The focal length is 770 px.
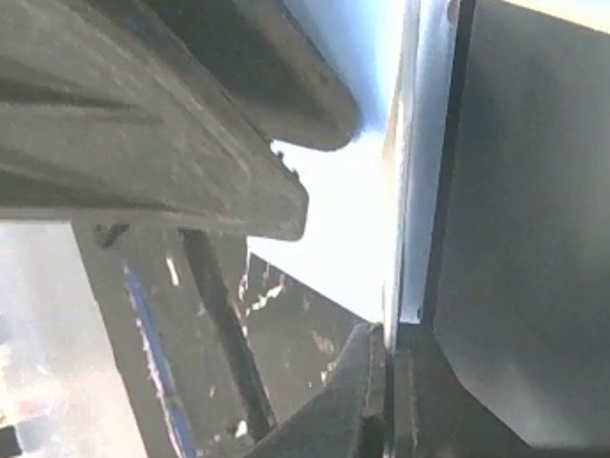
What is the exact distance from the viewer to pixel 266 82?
6.98 inches

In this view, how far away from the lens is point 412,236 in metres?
0.16

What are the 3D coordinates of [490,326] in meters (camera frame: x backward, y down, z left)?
(-0.153, 0.020, -0.038)

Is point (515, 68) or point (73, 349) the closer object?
point (515, 68)

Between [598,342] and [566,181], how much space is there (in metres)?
0.03

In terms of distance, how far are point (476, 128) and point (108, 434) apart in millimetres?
376

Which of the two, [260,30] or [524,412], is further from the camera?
[260,30]

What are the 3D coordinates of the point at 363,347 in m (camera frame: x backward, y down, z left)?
(-0.124, 0.019, -0.010)

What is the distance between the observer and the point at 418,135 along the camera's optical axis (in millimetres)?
154

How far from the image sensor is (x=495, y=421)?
89 mm

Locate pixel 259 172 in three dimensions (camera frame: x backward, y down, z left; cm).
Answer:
(-14.9, -1.1, 0.8)

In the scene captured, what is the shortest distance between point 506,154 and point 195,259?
0.20m

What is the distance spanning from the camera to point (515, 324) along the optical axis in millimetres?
147

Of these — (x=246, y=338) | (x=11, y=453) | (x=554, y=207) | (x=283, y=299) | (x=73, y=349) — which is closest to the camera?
(x=554, y=207)

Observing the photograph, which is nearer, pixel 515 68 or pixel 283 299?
pixel 515 68

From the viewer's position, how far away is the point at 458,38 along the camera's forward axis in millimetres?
144

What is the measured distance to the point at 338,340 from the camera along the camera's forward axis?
0.752 feet

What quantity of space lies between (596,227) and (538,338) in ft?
0.09

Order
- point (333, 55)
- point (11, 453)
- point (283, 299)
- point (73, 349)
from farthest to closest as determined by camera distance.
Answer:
point (11, 453)
point (73, 349)
point (283, 299)
point (333, 55)

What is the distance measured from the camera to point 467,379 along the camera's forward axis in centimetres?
16.2

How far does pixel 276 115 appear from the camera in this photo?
0.598 feet

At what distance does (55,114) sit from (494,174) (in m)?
0.08

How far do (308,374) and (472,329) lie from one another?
100 millimetres
